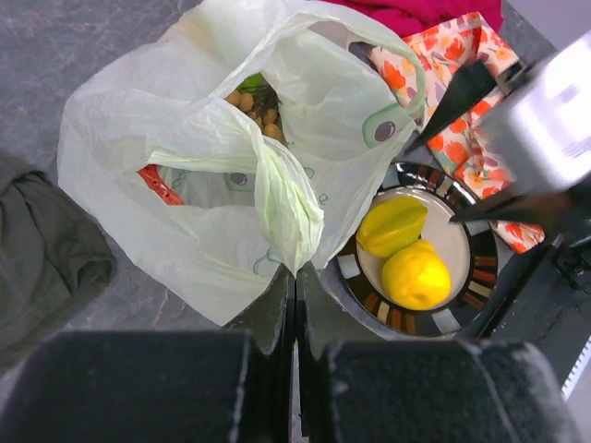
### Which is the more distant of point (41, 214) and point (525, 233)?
point (525, 233)

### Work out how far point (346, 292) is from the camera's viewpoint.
about 436 mm

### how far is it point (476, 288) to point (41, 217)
about 499 mm

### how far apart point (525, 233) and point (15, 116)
about 665 mm

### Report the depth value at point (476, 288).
about 453 mm

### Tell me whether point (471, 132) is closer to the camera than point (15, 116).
no

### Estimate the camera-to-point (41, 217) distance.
about 357 mm

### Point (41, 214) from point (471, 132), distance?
about 549 mm

